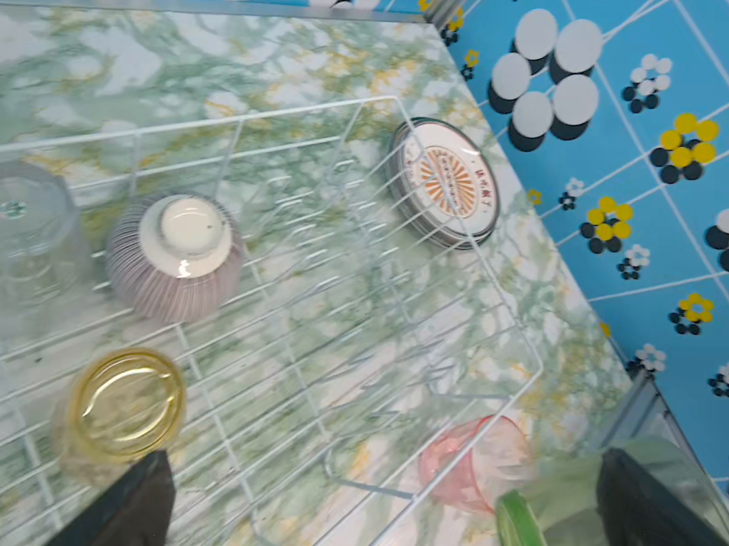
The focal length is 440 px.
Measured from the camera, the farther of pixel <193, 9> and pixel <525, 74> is pixel <525, 74>.
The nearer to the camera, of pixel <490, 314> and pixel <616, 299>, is pixel <490, 314>.
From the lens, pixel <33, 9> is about 43.2 cm away.
